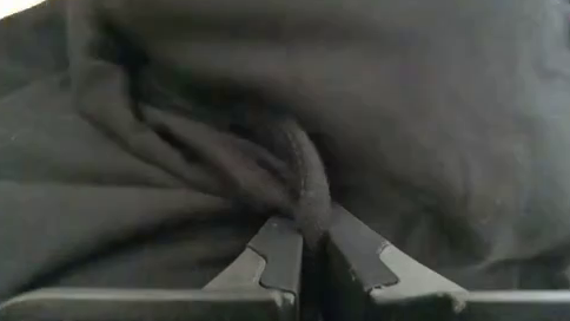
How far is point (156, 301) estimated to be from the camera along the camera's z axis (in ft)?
0.112

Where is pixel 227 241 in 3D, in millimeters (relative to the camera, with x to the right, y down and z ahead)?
(-16, 22, 106)

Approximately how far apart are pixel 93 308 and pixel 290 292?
0.106 feet

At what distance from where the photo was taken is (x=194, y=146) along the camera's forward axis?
10.9 centimetres

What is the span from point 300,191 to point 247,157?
0.067 ft

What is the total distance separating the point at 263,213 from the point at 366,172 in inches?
1.42

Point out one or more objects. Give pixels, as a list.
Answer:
- black garment (296, 188)

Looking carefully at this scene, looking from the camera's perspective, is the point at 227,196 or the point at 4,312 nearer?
the point at 4,312

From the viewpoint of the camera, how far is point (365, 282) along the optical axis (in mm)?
62

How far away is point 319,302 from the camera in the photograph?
88mm

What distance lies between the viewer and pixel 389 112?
0.388 ft

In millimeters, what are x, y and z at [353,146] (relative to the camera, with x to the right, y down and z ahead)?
(21, -4, 118)

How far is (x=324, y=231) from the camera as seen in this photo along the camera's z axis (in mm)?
84

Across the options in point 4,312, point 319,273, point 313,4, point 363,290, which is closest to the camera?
point 4,312

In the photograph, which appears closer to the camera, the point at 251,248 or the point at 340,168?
the point at 251,248

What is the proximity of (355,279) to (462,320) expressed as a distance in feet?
0.096

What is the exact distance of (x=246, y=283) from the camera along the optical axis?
61 mm

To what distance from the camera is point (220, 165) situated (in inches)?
4.15
